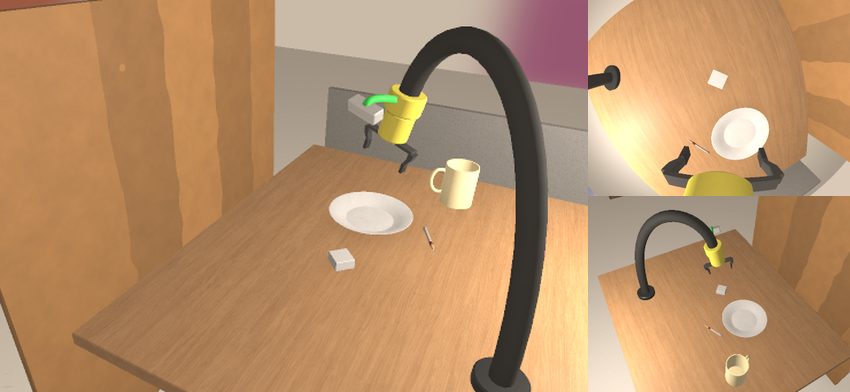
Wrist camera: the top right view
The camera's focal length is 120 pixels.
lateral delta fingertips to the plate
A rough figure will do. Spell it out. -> Right four centimetres.
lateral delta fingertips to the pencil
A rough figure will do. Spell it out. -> Left ten centimetres.
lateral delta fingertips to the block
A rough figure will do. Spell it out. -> Left three centimetres.
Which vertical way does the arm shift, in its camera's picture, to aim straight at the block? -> Up.
